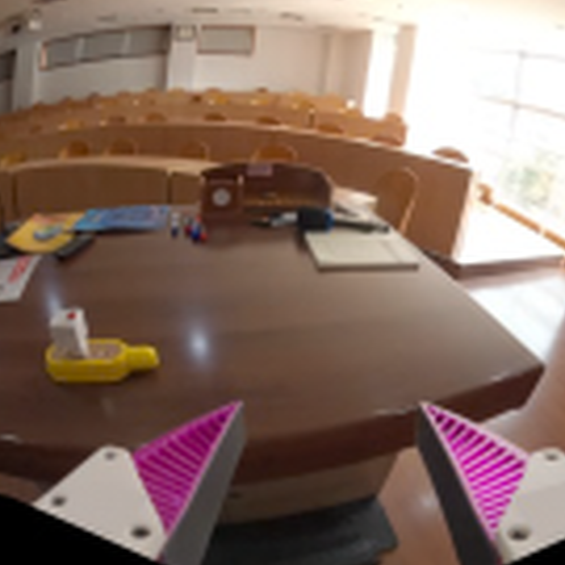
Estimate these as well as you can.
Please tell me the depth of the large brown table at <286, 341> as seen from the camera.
0.587 m
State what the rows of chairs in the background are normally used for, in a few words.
Sitting on
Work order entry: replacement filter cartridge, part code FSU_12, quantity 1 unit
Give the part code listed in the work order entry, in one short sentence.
The part code is FSU_12.
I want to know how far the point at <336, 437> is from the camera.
0.448 m
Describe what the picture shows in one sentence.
A two-fingered gripper faces a dark table with assorted items on it, in a lecture hall with curved rows of seating and bright windows on the right.
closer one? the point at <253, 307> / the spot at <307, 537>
the point at <253, 307>
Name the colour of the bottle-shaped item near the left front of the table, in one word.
Yellow
